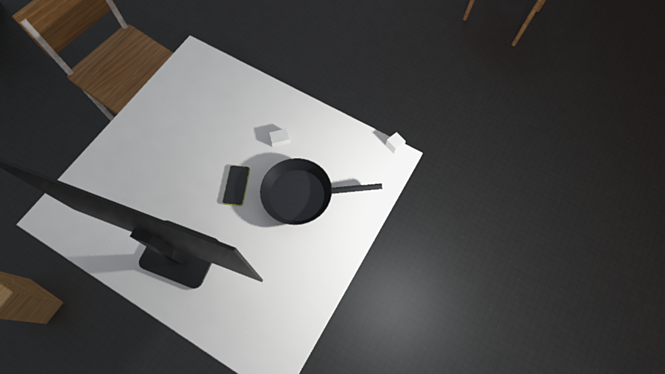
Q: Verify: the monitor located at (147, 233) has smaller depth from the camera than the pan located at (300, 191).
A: yep
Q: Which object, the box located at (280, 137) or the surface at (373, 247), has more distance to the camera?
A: the surface at (373, 247)
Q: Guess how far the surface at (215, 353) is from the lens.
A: 4.0 ft
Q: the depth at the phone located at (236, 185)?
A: 4.6 ft
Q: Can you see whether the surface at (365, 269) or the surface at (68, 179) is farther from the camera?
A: the surface at (365, 269)
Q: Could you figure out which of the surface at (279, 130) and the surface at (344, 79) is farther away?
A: the surface at (344, 79)
